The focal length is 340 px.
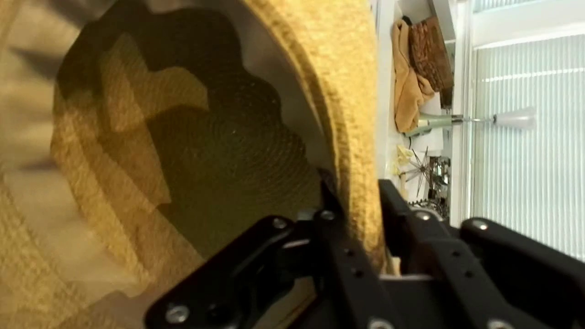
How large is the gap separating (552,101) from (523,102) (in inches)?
3.78

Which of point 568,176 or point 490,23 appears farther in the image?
point 490,23

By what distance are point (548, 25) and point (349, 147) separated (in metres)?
1.69

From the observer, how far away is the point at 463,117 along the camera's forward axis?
1482 millimetres

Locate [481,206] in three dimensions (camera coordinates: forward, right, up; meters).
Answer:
(1.470, 0.819, -0.178)

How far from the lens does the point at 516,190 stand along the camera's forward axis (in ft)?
4.62

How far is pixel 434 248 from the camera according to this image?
0.10 m

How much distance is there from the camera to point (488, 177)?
4.801ft

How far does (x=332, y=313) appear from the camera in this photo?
0.272 feet

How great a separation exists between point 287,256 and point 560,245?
162.3 centimetres

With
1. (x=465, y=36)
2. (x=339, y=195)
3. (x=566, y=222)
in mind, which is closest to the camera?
(x=339, y=195)

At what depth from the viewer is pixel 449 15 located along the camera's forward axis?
1336 millimetres

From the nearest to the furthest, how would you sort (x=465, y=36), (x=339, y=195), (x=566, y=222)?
(x=339, y=195)
(x=566, y=222)
(x=465, y=36)

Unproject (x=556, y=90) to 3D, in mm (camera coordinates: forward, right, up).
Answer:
(1345, 1049, 303)

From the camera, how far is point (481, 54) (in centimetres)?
149.3

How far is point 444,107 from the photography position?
1516mm

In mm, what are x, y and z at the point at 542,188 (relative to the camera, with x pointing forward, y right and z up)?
(1362, 1005, -91)

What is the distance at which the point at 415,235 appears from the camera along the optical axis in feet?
0.39

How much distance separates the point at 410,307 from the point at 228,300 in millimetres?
46

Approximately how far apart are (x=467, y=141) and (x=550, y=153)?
304mm

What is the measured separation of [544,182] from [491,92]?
43.3cm

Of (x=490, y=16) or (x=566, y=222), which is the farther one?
(x=490, y=16)

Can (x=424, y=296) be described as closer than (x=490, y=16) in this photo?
Yes
